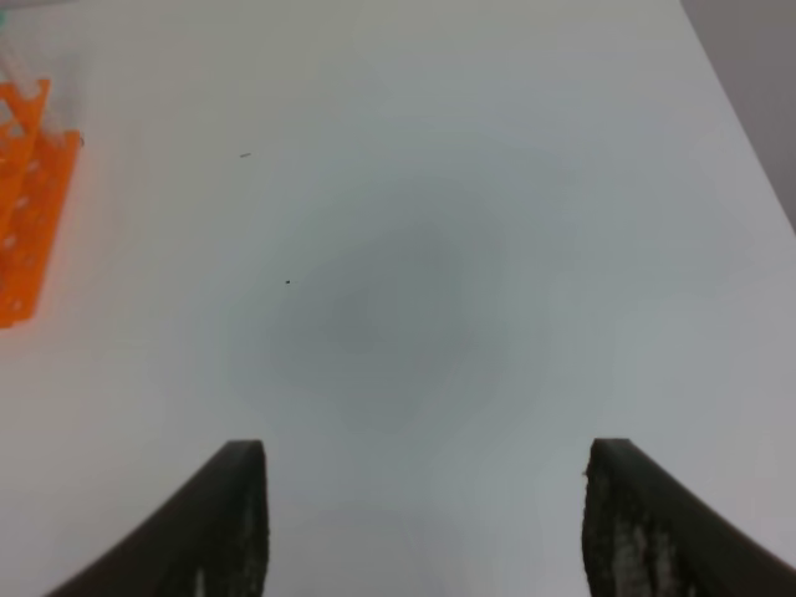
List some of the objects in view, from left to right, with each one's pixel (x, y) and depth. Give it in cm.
clear plastic tube: [13, 66], 49.4 cm
orange plastic rack: [36, 172], 51.8 cm

